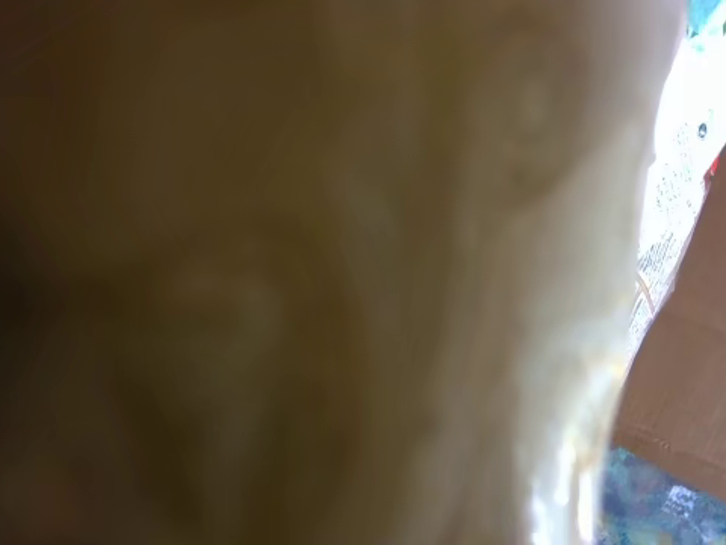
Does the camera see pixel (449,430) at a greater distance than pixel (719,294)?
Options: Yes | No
No
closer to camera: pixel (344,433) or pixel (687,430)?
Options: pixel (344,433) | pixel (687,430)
pixel (344,433)
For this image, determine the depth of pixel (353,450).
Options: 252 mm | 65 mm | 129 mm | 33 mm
65 mm
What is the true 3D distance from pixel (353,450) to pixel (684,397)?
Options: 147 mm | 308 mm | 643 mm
643 mm
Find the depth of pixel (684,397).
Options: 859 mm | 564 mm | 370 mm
564 mm
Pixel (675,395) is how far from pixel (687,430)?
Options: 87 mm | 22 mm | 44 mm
44 mm
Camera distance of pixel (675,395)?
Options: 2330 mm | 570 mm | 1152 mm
570 mm
